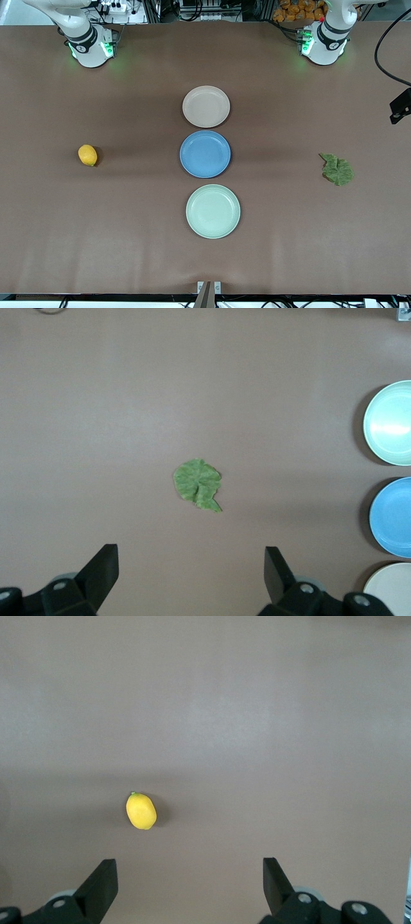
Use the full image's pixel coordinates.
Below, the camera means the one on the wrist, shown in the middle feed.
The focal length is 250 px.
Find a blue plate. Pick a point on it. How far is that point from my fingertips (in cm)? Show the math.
Where the fingertips would meet: at (191, 558), depth: about 16.4 cm
Blue plate: at (393, 517), depth: about 60.3 cm
Forward = object depth - fingertip depth = 60.3 - 16.4 = 43.9 cm
Right of the fingertips: about 46.5 cm
Down from the fingertips: about 6.7 cm
Total distance = sqrt(forward^2 + right^2 + down^2) = sqrt(43.9^2 + 46.5^2 + 6.7^2) = 64.3 cm
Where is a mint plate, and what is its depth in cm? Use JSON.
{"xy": [389, 423], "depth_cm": 59.1}
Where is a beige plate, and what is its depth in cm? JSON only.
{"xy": [389, 588], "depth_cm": 61.4}
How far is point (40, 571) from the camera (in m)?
0.65
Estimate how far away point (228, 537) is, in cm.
63.2
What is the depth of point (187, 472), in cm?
62.2
